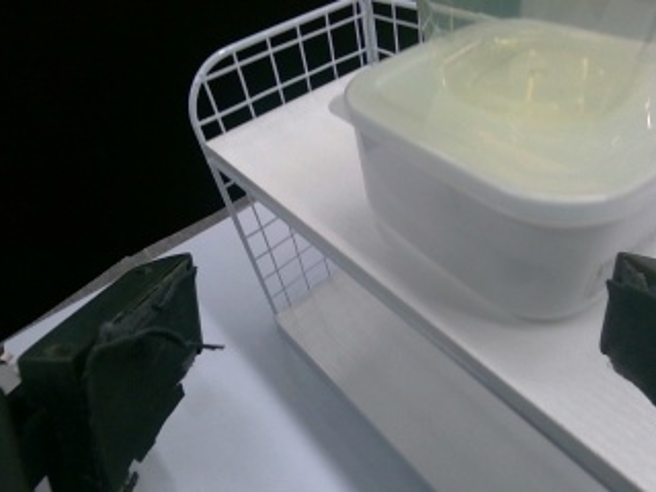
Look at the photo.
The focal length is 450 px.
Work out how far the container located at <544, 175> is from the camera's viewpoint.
124 mm from the camera.
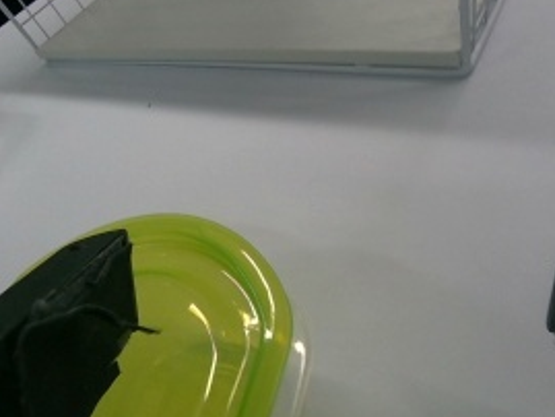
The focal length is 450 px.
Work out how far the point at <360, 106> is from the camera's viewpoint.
244 mm from the camera.
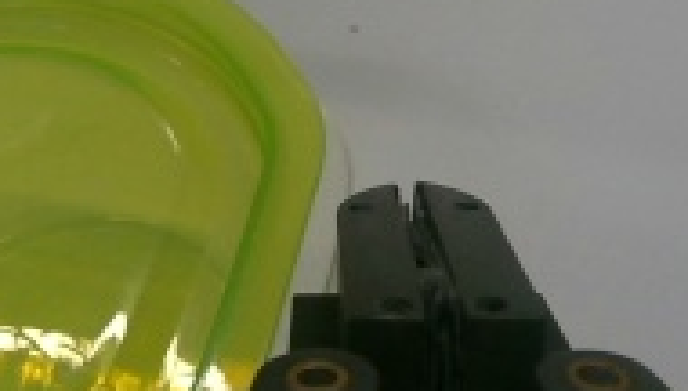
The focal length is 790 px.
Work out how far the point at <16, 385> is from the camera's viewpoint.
147 mm from the camera.
